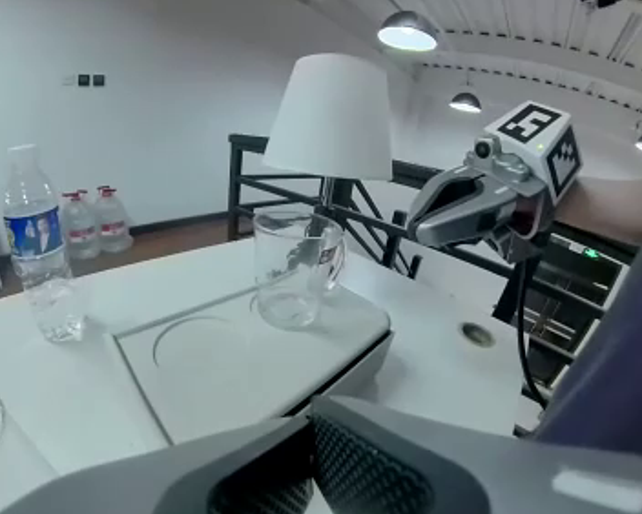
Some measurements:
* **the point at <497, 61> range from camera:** 3.00 m.
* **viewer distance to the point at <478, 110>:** 3.28 m.
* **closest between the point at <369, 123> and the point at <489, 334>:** The point at <369, 123>.
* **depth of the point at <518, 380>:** 0.33 m.
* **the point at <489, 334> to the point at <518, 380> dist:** 0.11 m.
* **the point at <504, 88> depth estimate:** 3.37 m.
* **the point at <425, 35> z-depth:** 1.69 m.
